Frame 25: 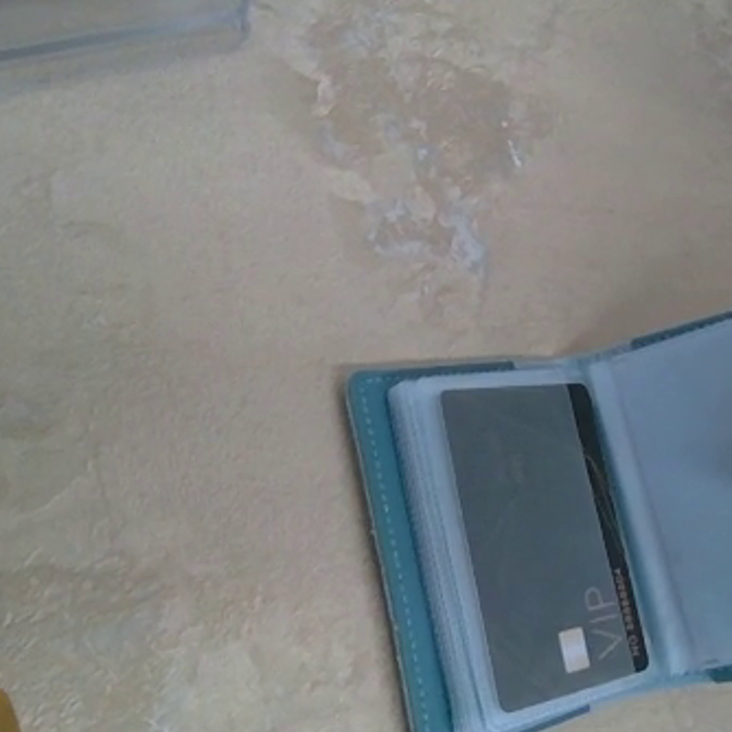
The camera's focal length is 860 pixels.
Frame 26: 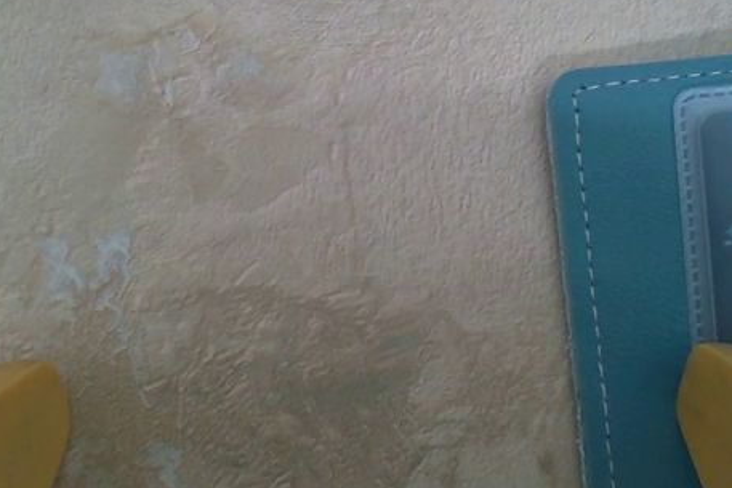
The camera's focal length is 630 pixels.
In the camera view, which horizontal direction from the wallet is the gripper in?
left
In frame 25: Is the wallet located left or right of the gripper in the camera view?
right
